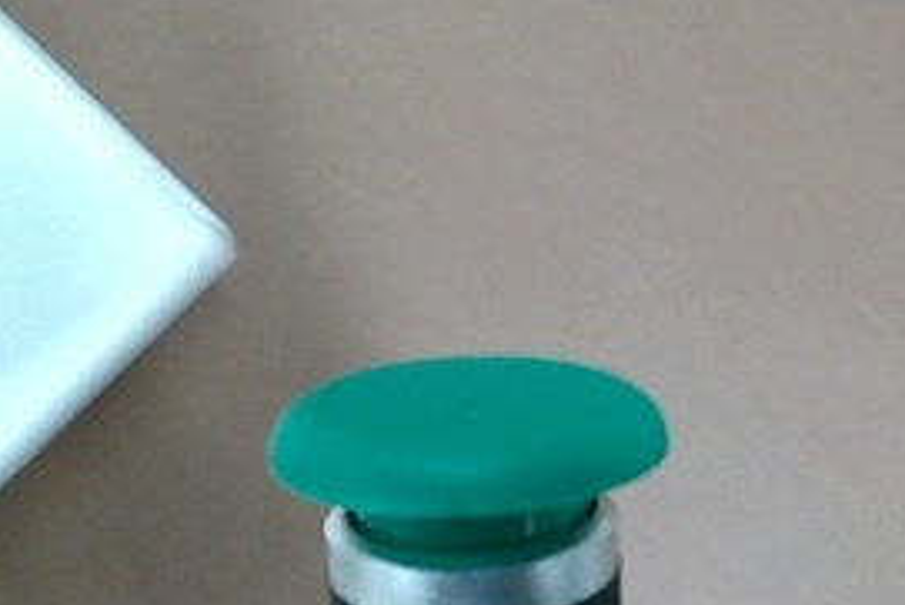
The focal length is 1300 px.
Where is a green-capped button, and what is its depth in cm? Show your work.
Location: (475, 456)
Edge pixels: (272, 461), (659, 461)
Span in the image = 659 - 272 = 387 px
Actual span ~ 3.6 cm
Depth = focal length * actual span / span in the image = 1300 * 3.6 / 387 = 12.1 cm
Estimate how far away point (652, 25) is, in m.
0.401
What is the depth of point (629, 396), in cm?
12.9
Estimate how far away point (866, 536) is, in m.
0.397
